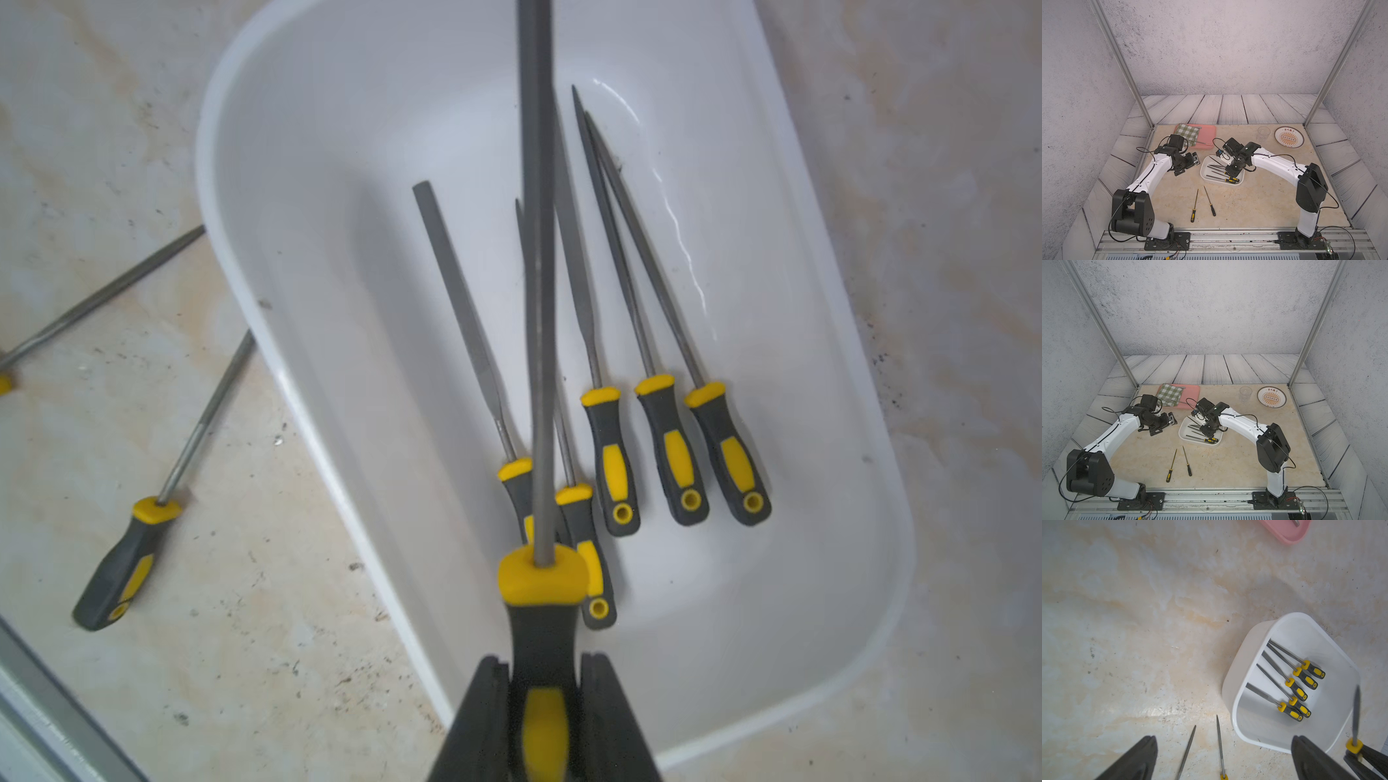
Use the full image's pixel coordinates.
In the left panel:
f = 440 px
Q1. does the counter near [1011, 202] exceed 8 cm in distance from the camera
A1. yes

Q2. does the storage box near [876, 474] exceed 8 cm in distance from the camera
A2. yes

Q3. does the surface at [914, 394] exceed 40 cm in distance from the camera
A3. no

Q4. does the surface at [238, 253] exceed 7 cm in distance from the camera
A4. yes

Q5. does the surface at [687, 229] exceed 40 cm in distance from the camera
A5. no

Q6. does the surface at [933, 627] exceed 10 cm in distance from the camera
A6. yes

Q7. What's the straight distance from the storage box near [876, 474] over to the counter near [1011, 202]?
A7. 14.0 cm

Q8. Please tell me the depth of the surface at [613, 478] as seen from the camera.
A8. 18.5 cm

